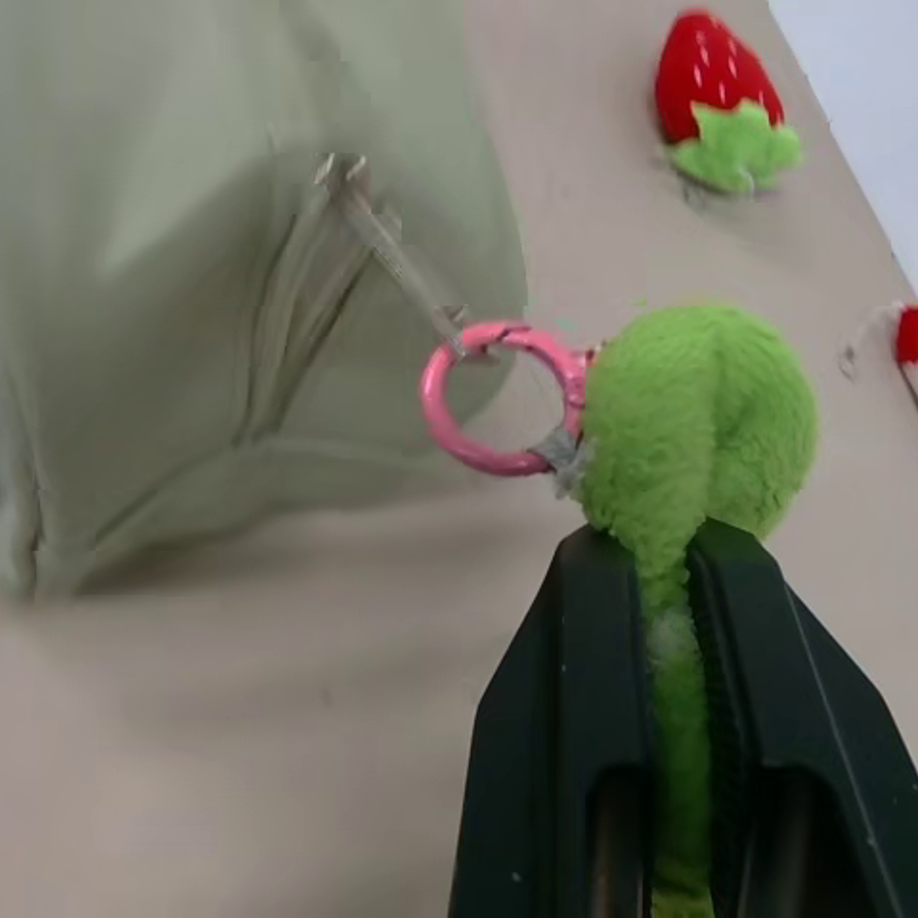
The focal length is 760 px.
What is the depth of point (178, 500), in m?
0.17
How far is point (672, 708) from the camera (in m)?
0.07
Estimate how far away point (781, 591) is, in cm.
7.7
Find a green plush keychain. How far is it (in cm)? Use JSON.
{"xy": [699, 415], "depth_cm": 8.5}
